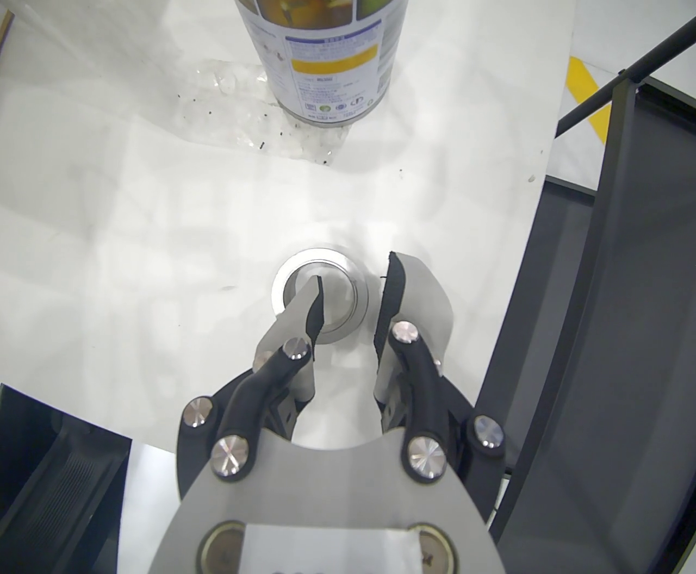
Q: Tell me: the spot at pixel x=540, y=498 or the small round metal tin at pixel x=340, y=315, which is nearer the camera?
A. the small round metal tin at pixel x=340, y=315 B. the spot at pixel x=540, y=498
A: A
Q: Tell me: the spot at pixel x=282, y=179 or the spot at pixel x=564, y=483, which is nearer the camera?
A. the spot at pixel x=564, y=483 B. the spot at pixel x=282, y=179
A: B
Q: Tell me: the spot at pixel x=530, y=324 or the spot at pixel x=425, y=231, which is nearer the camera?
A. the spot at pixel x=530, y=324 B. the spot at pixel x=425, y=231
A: B
